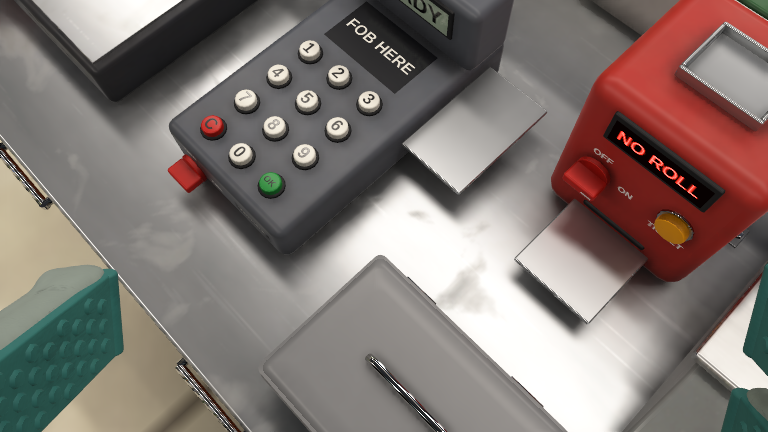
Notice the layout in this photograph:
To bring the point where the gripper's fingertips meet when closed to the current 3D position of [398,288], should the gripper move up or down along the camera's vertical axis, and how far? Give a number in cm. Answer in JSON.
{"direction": "down", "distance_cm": 4.6}

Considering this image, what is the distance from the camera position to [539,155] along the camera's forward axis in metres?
0.778

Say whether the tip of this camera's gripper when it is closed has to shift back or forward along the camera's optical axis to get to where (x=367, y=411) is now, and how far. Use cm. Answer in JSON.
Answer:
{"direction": "forward", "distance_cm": 45.7}

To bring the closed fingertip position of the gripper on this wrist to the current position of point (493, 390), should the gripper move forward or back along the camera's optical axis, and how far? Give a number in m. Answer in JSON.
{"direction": "forward", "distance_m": 0.462}

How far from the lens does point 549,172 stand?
76.9 centimetres

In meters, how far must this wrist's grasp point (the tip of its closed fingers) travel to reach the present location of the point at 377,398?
0.483

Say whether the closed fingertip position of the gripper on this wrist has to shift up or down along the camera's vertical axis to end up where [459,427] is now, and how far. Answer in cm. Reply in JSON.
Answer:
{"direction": "down", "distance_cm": 16.4}

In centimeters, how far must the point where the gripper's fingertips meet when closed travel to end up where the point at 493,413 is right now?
48.7

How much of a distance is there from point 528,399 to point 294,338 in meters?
0.223

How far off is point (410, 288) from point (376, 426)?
0.132 meters

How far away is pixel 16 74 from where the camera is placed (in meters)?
0.847

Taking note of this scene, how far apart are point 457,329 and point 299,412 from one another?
16.5cm

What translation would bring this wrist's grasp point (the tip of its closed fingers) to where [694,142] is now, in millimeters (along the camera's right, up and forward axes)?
(248, 84, 405)

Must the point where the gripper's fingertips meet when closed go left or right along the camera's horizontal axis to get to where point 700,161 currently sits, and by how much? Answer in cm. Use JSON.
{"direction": "right", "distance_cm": 25.2}

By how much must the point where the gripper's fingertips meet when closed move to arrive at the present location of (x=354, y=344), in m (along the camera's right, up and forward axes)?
(-0.035, -0.097, 0.482)

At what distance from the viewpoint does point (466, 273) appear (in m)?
0.721

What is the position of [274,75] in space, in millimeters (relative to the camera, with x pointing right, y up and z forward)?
(-124, 159, 737)

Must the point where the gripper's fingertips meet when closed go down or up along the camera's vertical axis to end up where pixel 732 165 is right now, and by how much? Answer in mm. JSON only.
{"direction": "up", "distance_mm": 65}

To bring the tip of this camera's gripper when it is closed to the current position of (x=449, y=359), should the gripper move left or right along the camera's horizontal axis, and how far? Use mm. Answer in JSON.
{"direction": "right", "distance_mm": 54}

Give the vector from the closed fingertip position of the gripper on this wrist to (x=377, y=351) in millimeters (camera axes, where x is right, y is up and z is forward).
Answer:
(-13, -103, 479)
